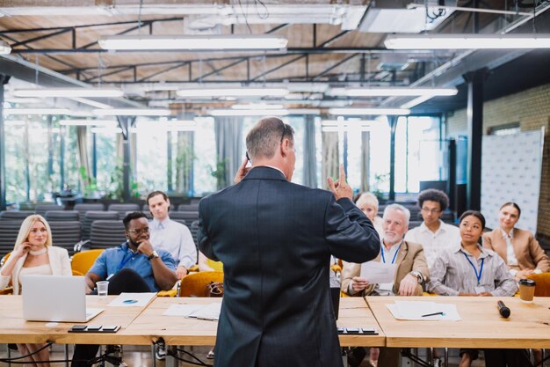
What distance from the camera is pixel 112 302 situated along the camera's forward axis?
292 centimetres

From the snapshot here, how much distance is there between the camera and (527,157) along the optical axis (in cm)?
950

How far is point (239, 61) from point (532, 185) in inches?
281

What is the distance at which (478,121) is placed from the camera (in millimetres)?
8555

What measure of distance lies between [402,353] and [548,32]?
462 centimetres

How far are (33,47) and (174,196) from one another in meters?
4.94

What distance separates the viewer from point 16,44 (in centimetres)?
938

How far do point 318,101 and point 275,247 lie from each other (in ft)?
43.5

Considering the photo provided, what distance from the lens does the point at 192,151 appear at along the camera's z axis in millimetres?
17766

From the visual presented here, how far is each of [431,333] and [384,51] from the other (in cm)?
771

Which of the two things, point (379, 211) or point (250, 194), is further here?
point (379, 211)

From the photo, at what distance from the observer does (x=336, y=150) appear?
17.9 meters

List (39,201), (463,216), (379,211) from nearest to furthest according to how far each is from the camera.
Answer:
(463,216), (379,211), (39,201)

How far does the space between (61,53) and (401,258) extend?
25.3 feet

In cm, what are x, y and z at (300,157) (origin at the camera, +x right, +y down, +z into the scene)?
(96, -101, 1856)

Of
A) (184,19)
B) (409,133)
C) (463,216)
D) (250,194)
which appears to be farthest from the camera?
(409,133)

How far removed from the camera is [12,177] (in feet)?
42.6

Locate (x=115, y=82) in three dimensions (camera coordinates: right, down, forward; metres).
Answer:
(-4.17, -2.64, 12.70)

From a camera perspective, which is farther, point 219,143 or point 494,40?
point 219,143

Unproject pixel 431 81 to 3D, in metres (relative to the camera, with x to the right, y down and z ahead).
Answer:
(3.62, -2.35, 11.20)

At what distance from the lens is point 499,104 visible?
485 inches

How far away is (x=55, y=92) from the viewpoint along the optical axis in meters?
7.11
